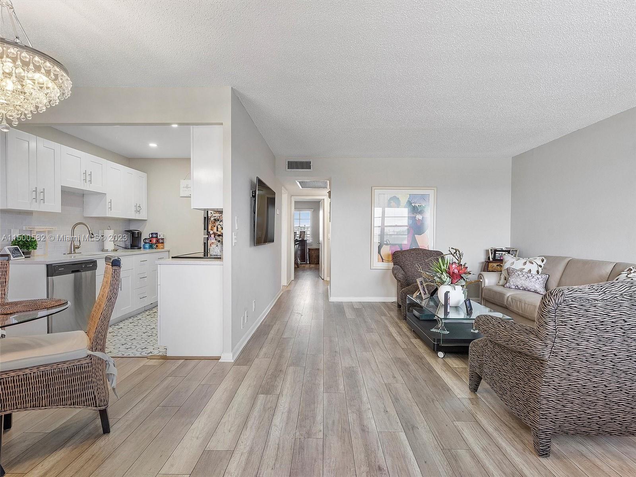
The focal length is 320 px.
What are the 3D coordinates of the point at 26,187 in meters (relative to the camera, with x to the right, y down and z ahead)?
(-3.14, -0.55, 3.43)

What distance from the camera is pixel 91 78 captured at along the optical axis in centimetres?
286

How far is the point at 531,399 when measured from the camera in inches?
67.7

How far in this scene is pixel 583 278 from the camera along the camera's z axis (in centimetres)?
372

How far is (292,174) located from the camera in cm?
576

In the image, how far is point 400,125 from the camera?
402cm

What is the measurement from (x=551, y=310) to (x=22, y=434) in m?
2.98

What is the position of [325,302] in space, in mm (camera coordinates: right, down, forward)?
(131, 1142, 5664)

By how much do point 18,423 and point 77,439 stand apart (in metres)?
0.51

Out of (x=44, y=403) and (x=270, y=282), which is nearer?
(x=44, y=403)

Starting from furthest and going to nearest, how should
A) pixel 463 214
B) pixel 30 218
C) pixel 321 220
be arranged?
pixel 321 220 > pixel 463 214 > pixel 30 218

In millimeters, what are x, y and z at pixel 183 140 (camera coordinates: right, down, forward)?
(-1920, -1404, 4543)

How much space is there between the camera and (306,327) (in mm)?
4109

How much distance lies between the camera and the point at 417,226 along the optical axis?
5.71m

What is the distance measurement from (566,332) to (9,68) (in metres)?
3.25

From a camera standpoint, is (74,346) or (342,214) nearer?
(74,346)

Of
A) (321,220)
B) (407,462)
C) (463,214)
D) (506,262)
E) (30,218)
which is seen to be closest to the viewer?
(407,462)

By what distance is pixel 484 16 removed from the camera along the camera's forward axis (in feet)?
6.44

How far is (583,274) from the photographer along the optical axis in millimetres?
3748

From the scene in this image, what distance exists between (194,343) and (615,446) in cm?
316

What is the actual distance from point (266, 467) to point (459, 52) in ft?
9.73

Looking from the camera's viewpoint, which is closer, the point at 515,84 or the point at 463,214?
the point at 515,84

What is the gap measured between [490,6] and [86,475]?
130 inches
